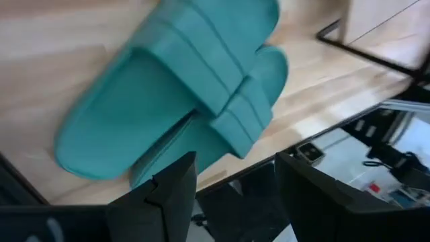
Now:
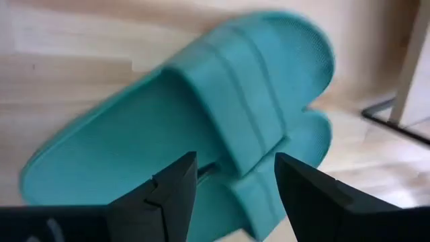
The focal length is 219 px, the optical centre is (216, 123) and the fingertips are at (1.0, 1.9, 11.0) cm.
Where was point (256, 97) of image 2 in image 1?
[212, 54]
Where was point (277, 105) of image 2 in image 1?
[232, 55]
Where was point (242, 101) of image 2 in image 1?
[202, 60]
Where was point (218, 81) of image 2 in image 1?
[178, 49]
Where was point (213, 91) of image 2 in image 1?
[177, 60]
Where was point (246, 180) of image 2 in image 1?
[221, 117]
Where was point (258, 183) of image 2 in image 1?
[231, 117]
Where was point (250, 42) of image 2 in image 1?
[197, 8]
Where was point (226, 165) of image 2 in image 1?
[202, 110]
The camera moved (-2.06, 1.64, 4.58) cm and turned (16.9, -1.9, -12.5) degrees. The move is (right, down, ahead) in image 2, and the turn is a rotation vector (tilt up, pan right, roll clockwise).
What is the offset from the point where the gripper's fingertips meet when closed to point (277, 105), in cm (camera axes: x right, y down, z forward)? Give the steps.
Match in image 1: (232, 55)
Lens distortion: small
With the camera's turn undone = (232, 55) rotated by (-16.9, 1.9, 12.5) degrees = (245, 127)
Disparity in x = 245 − 277 = -32 px
Pixels from centre = 245 − 216 = 29 px
Depth = (focal length × move right − pixels from centre × move ahead) / disparity = (219 × (-2.06) − 29 × 4.58) / (-32) = (-451.14 − 132.82) / (-32) = -583.96 / (-32) = 18.2 cm
Right of the camera = (x − centre x) × depth / focal length = (277 − 216) × 18.2 / 219 = 5.1 cm
Down from the camera = (y − centre y) × depth / focal length = (105 − 123) × 18.2 / 219 = -1.5 cm
From the fingertips = (right, down, depth) − fingertips = (5.1, -1.5, 18.2) − (1.0, 1.9, 11.0) = (4.1, -3.4, 7.2) cm
Would the fingertips close on that exact spot? no
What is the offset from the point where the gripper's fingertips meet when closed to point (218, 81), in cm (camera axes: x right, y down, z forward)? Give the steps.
Match in image 1: (178, 49)
Lens distortion: small
With the camera's turn undone = (178, 49) rotated by (-16.9, 1.9, 12.5) degrees = (196, 111)
Disparity in y = 111 − 81 = 30 px
Pixels from centre = 111 − 123 = -12 px
Depth = (focal length × move down − pixels from centre × move ahead) / disparity = (219 × 1.64 − (-12) × 4.58) / 30 = (359.16 − (-54.96)) / 30 = 414.12 / 30 = 13.8 cm
Right of the camera = (x − centre x) × depth / focal length = (218 − 216) × 13.8 / 219 = 0.1 cm
Down from the camera = (y − centre y) × depth / focal length = (81 − 123) × 13.8 / 219 = -2.6 cm
From the fingertips = (right, down, depth) − fingertips = (0.1, -2.6, 13.8) − (1.0, 1.9, 11.0) = (-0.9, -4.5, 2.8) cm
Would the fingertips close on that exact spot? no
